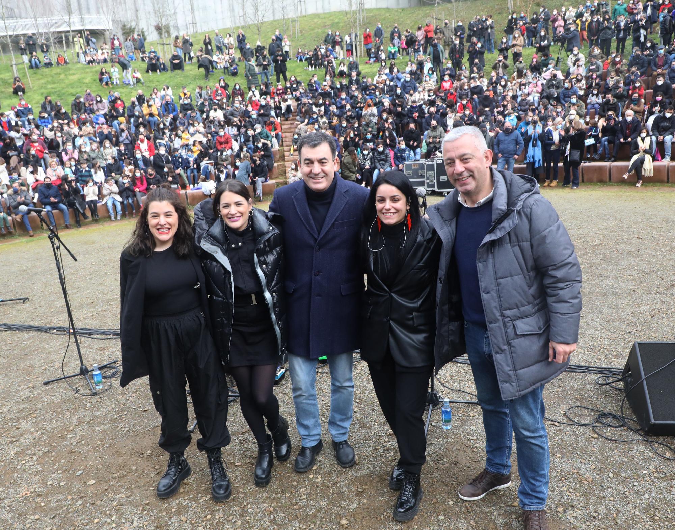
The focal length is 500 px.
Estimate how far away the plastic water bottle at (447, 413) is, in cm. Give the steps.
Edge pixels: (446, 398), (447, 429)
Real span across the line of sight ≈ 21.2 cm
Apparent span = √((447 − 446)² + (429 − 398)²) = 31 px
Depth = focal length × real span / apparent span = 500 × 21.2 / 31 = 341.9 cm
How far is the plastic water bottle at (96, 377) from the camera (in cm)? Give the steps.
Edge pixels: (95, 364), (99, 389)
Real span across the line of sight ≈ 23.1 cm
Apparent span = √((99 − 95)² + (389 − 364)²) = 25 px
Depth = focal length × real span / apparent span = 500 × 23.1 / 25 = 462.0 cm
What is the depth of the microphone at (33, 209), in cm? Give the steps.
Edge pixels: (18, 209), (44, 209)
Real span across the line of sight ≈ 25.0 cm
Apparent span = 44 − 18 = 26 px
Depth = focal length × real span / apparent span = 500 × 25.0 / 26 = 480.8 cm
